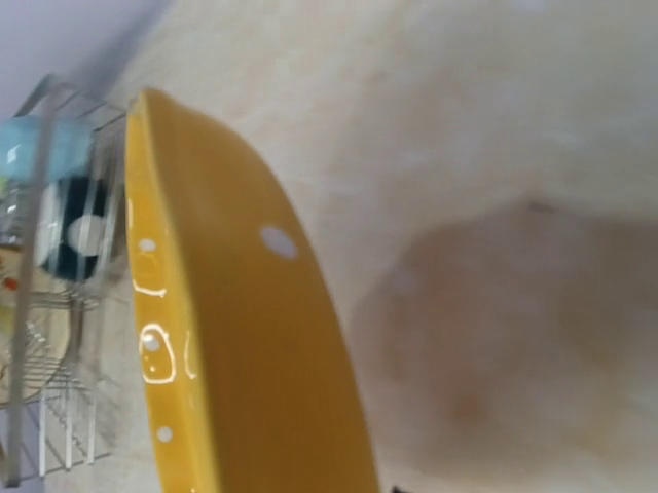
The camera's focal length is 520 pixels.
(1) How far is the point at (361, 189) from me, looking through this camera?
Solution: Its depth is about 27.4 centimetres.
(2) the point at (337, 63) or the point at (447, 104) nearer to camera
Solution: the point at (447, 104)
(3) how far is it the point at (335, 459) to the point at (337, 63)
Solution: Roughly 25.9 centimetres in a straight line.
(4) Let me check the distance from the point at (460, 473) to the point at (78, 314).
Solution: The distance is about 56.3 centimetres.
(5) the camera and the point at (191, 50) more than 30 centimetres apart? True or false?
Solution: true
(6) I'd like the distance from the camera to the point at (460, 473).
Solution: It's 20.7 centimetres away.
